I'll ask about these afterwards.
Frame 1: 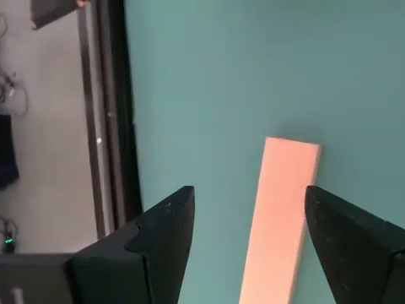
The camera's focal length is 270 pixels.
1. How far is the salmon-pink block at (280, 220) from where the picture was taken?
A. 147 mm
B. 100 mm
A.
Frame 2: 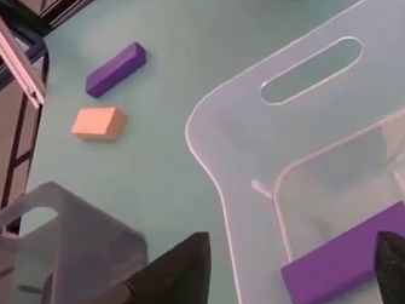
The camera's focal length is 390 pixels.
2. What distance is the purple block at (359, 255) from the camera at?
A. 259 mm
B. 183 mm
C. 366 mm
B.
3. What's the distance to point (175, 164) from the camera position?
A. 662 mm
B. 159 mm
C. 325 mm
C.
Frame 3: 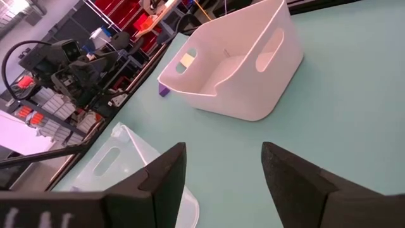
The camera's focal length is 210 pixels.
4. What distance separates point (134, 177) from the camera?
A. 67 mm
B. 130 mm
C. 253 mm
A.
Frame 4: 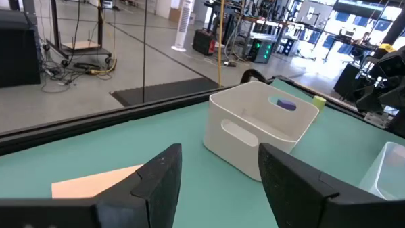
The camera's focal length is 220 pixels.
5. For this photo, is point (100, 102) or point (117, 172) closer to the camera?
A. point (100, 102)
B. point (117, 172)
B.
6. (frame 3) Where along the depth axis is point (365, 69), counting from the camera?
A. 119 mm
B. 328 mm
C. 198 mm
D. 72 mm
C.
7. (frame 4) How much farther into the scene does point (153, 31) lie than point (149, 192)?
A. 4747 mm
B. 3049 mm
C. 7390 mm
A.
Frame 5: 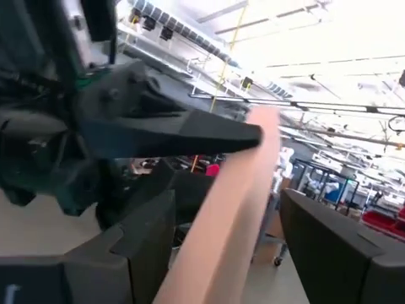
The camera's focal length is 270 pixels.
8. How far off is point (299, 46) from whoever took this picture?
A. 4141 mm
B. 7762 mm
A.
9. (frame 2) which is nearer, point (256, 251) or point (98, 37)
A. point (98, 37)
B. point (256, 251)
B.
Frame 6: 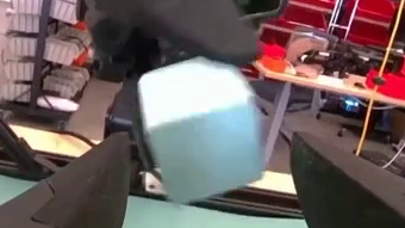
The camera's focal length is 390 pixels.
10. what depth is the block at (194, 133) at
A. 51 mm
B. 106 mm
B.
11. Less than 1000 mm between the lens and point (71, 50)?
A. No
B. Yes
A.
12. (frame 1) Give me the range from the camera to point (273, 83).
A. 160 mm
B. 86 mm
A.
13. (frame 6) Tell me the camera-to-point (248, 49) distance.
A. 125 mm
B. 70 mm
A.
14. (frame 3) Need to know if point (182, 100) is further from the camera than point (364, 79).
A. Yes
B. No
A.
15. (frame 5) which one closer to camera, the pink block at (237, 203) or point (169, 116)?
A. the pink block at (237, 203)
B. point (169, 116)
A.
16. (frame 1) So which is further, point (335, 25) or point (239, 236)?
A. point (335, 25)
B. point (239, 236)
B.
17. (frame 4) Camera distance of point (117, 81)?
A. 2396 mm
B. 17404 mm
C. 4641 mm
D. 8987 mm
A.
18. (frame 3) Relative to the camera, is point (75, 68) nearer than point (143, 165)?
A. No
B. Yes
A.
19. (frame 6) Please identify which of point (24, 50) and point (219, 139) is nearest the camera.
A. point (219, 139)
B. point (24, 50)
A.
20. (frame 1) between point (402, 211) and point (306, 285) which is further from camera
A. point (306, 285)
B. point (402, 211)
A.
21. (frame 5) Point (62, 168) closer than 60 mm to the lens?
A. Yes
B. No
B.
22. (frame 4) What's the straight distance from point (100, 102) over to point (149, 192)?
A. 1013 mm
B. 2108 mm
B.
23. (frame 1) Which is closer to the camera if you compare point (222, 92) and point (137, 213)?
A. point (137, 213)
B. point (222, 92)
B.
